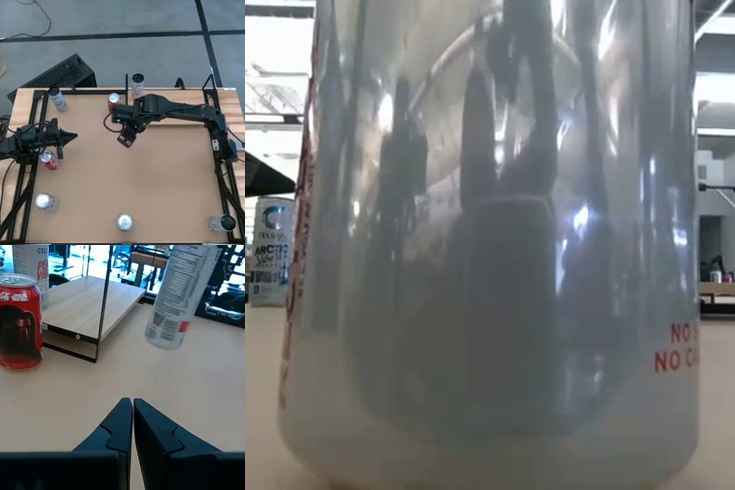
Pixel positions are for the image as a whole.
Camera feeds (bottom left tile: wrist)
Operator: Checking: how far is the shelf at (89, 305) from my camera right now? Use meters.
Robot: 0.472 meters.
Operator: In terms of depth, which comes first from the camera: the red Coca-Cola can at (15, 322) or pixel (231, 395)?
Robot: The red Coca-Cola can at (15, 322).
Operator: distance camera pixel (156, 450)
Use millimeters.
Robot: 69 millimeters.
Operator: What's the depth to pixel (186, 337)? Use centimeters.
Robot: 53.5 centimeters.
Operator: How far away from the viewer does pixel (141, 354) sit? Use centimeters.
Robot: 42.8 centimeters.
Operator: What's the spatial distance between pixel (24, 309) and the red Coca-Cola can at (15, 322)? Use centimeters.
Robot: 1.9 centimeters.
